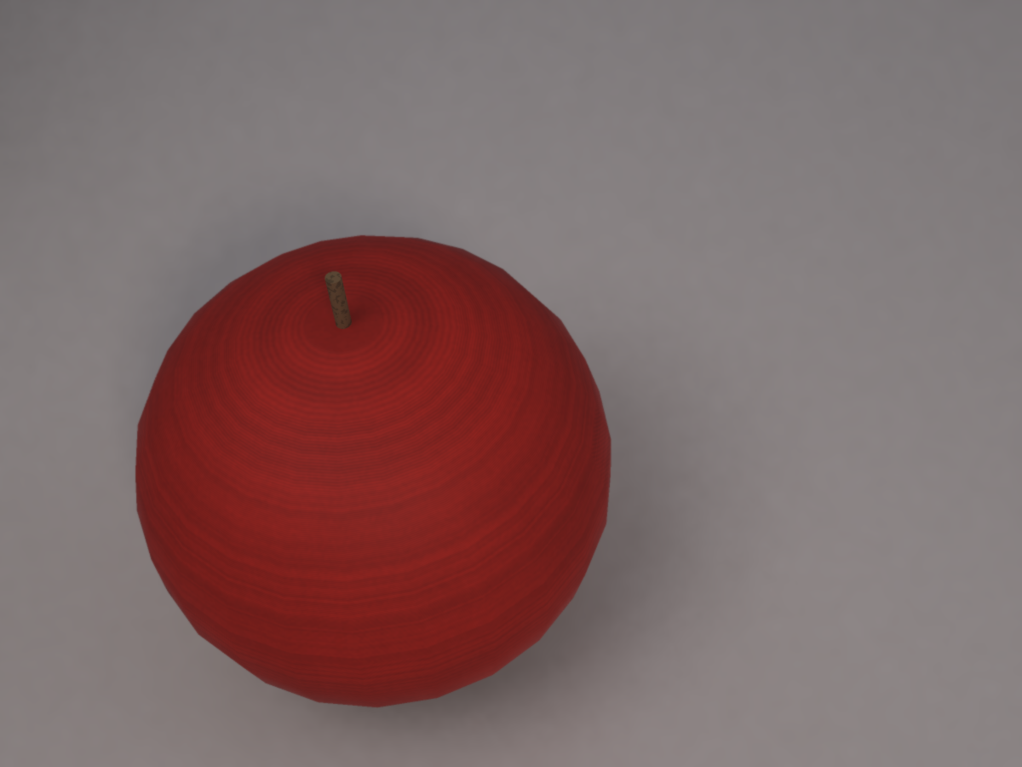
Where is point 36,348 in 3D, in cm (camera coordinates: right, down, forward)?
(-11.2, -0.8, 30.8)

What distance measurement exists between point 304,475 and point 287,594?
0.061 ft

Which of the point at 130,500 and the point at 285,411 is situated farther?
the point at 130,500

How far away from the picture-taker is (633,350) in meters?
0.297

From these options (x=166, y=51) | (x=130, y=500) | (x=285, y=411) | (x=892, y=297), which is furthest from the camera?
(x=166, y=51)

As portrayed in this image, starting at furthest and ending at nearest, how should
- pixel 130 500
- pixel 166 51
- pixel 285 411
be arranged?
pixel 166 51 > pixel 130 500 > pixel 285 411

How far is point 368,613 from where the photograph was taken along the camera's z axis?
197 millimetres

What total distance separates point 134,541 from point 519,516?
10.8 centimetres

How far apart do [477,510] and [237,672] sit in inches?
3.20

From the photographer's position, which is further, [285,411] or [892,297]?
[892,297]

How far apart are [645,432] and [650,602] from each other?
1.64 inches

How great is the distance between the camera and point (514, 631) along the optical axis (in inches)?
8.34

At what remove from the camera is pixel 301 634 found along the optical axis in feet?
0.657

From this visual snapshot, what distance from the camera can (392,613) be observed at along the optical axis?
197 millimetres

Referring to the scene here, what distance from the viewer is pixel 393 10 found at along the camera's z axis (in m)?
0.385

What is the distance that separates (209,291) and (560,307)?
8.6cm

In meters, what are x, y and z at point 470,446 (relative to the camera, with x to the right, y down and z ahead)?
(-0.006, 0.009, 0.197)

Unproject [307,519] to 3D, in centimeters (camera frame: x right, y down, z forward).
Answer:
(-3.0, 2.0, 19.3)

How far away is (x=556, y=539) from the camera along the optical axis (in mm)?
208

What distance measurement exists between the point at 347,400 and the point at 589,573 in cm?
8.4

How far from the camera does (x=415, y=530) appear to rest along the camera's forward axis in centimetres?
19.4

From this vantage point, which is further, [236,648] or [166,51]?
[166,51]

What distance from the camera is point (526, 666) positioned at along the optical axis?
0.817ft
